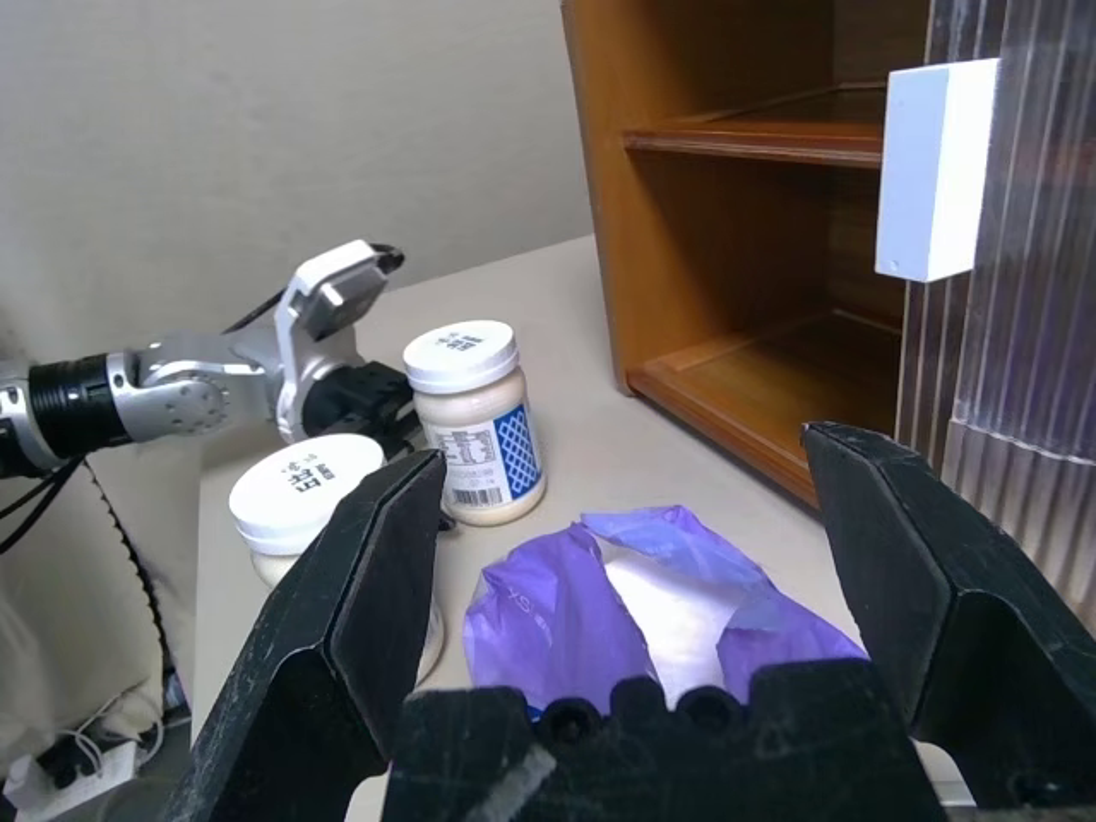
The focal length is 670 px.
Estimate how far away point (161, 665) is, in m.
1.087
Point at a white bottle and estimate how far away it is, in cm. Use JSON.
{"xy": [466, 377], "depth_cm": 29.5}
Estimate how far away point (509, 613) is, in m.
0.192
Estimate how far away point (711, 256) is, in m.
0.395
